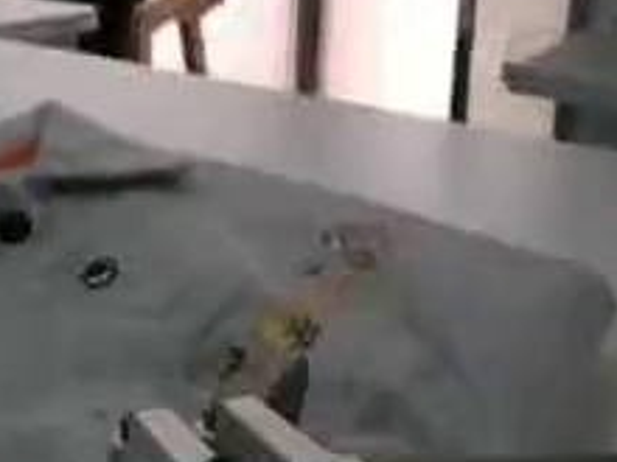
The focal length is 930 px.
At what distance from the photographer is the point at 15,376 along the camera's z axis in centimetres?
31.7

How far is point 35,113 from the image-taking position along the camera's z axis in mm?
459

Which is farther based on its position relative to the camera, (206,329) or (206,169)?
(206,169)

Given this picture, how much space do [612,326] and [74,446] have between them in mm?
211

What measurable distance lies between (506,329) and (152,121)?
393 millimetres

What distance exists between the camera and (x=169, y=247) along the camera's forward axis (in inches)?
14.05

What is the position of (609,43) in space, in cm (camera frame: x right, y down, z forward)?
(44.3, -27.7, 130.8)

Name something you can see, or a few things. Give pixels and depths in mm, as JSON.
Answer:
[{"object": "shirt", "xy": [105, 334], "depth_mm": 323}]

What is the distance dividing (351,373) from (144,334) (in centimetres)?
7.2

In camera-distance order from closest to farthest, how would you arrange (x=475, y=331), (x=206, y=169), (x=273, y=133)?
(x=475, y=331) → (x=206, y=169) → (x=273, y=133)

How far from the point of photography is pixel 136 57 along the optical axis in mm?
1667

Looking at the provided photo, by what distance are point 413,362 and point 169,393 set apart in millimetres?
77

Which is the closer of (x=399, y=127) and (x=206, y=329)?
(x=206, y=329)

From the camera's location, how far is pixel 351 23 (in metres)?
2.007

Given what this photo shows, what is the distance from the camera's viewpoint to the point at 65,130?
17.09 inches

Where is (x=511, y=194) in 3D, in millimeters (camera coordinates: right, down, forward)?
(117, -21, 522)

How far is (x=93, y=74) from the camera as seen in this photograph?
2.594 ft

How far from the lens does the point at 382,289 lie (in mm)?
335
